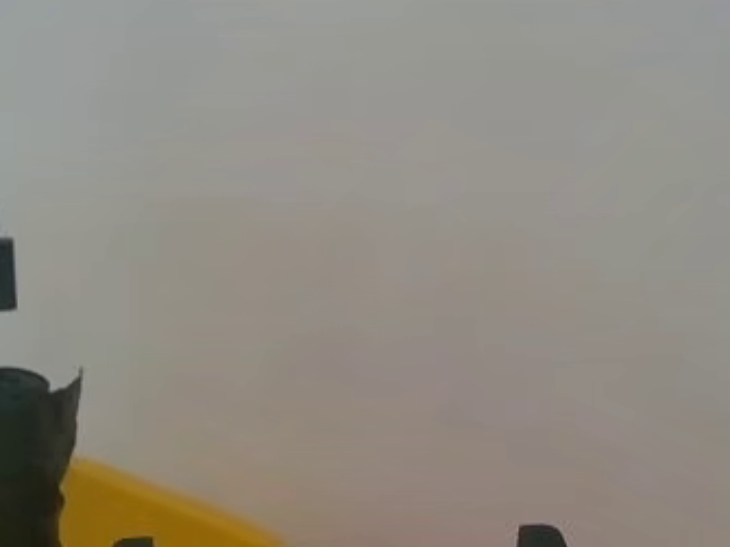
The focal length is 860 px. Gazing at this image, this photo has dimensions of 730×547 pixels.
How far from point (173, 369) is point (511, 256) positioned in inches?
9.34

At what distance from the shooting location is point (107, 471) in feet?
1.559

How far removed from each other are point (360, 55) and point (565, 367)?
0.178 metres

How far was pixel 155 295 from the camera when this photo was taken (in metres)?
0.527

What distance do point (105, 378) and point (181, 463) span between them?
78 mm

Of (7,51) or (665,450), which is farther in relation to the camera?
(7,51)

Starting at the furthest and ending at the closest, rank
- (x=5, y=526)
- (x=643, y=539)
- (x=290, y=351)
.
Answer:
(x=290, y=351)
(x=643, y=539)
(x=5, y=526)

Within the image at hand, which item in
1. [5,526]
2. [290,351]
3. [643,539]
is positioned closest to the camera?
[5,526]

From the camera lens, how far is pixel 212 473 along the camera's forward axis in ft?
1.736

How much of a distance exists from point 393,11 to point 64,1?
0.689ft

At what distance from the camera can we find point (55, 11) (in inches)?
19.78

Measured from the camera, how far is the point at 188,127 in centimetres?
48.8

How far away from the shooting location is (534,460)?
43.7 cm

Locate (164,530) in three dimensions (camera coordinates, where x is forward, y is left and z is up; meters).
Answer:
(0.453, 0.110, -0.141)

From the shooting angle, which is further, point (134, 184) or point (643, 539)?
point (134, 184)

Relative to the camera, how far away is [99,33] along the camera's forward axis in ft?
1.617

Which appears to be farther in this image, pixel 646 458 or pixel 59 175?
pixel 59 175

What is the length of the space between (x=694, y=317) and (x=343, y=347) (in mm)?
183

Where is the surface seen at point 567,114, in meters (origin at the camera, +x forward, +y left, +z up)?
(0.376, -0.084, 0.066)

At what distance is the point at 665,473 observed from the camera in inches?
15.90

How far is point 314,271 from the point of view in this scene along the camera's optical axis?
0.475m

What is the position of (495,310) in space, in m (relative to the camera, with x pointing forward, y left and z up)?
(0.425, -0.063, -0.019)

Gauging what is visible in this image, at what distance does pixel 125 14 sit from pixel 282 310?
186mm
